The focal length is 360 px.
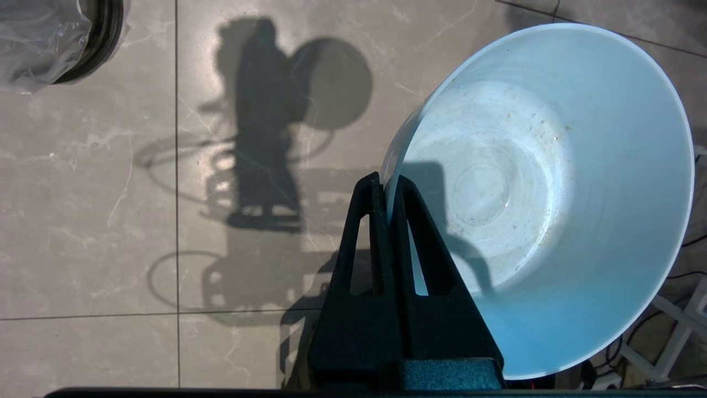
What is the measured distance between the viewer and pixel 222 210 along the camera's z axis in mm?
589

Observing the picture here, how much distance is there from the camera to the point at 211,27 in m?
0.489

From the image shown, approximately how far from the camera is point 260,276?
655mm

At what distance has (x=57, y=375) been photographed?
619mm

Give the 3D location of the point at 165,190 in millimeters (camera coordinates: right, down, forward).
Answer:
(-293, -20, 553)

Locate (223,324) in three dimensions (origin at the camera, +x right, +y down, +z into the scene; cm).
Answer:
(-24.7, 22.5, 67.0)

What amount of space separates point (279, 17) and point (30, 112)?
1.163 feet

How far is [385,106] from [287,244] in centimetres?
29.6

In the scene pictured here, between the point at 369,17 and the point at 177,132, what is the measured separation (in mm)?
334

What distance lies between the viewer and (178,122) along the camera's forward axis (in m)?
0.522

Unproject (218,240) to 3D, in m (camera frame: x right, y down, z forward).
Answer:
(-0.232, 0.061, 0.607)

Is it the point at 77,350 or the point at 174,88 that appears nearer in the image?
the point at 174,88

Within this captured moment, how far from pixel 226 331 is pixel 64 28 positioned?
53.9 centimetres

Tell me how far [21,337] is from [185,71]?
51.2 cm

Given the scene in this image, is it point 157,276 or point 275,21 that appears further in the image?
point 157,276

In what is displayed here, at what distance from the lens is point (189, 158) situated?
0.544m

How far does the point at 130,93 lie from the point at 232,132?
0.143m

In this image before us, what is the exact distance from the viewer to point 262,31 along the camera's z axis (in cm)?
50.8

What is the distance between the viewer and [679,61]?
2.416ft

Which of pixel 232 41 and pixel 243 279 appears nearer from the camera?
pixel 232 41

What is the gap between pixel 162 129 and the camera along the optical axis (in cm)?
51.9
